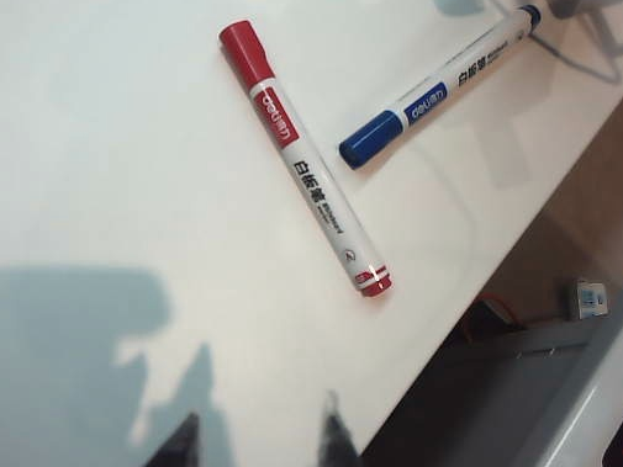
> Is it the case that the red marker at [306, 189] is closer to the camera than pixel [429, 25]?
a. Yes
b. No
a
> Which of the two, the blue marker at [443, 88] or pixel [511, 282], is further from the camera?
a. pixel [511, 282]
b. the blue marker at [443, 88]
a
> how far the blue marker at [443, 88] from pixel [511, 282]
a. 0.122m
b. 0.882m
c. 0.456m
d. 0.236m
b
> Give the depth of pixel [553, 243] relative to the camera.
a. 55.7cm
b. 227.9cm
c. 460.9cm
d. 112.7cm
d
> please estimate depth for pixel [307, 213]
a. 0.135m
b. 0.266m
b
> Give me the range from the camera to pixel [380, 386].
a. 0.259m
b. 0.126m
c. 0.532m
a
